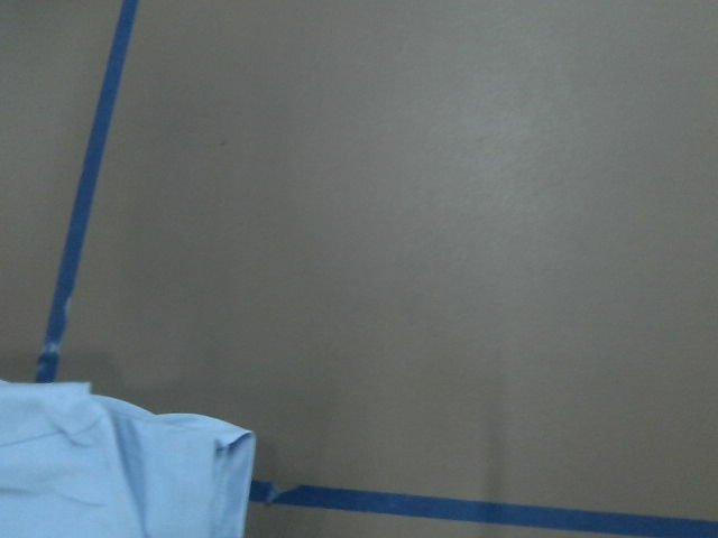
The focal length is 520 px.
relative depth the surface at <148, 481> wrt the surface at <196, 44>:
-7.1cm
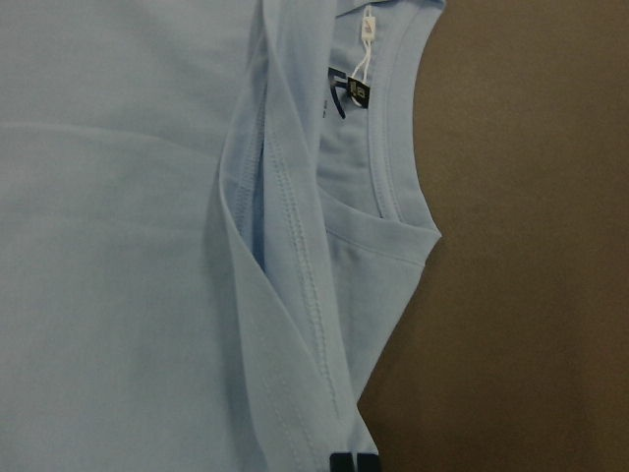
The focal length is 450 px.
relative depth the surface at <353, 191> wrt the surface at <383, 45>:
-4.0cm
